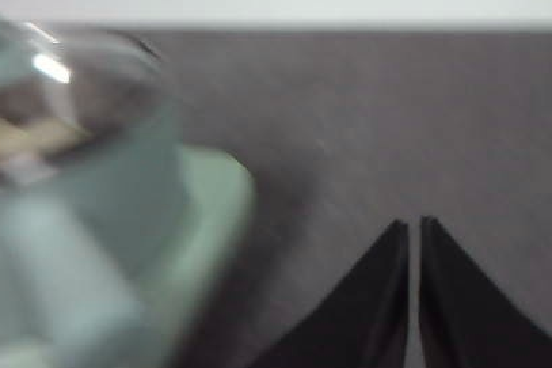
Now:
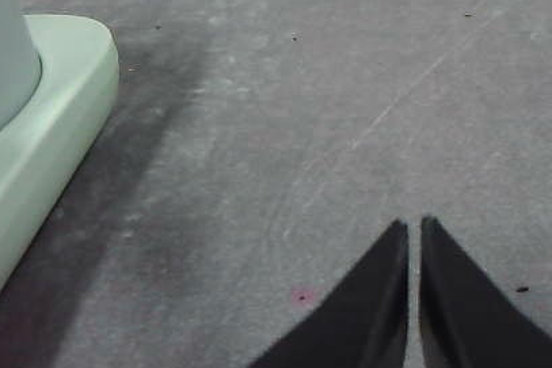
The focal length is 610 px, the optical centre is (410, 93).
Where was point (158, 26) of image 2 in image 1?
[271, 143]
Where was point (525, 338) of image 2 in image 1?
on the gripper
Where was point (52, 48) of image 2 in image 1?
[193, 180]
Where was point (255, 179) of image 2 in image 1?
hidden
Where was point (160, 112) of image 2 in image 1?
[272, 232]
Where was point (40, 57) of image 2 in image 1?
[184, 189]
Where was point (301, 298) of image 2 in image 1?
out of view
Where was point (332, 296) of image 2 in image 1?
on the gripper
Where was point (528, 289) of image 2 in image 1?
out of view
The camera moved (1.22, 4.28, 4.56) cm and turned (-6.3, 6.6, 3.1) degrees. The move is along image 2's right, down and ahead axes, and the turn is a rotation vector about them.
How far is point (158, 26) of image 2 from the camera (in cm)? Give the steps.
Match in image 1: (271, 143)
Lens distortion: small
With the camera's turn undone = (271, 143) rotated by (6.3, -6.6, -3.1) degrees = (197, 86)
Disparity in y = 86 - 26 = 60 px
Pixels from centre = 86 - 93 = -7 px
Depth = (focal length * move down - pixels from centre * move ahead) / disparity = (610 * 4.28 - (-7) * 4.56) / 60 = (2610.8 - (-31.92)) / 60 = 2642.72 / 60 = 44.0 cm
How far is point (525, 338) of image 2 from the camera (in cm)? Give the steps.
Match in image 1: it moves with the camera, so can't triangulate
Depth ~ 7.8 cm
